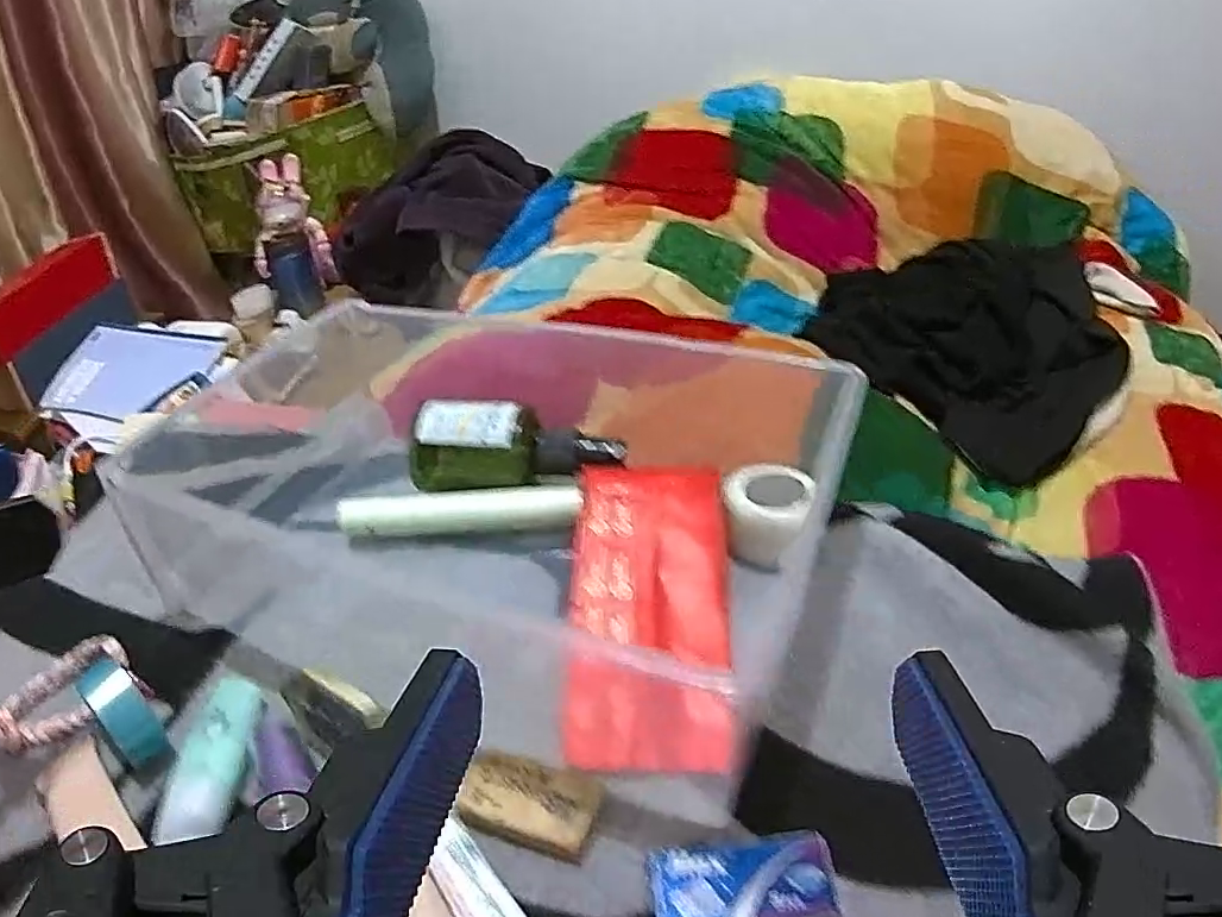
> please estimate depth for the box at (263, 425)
Measured from the camera, the box at (263, 425) is 0.298 m away.
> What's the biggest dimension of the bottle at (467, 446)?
The physical length of the bottle at (467, 446) comes to roughly 0.093 m.
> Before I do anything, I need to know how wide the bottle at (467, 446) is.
The bottle at (467, 446) has a width of 0.035 m.
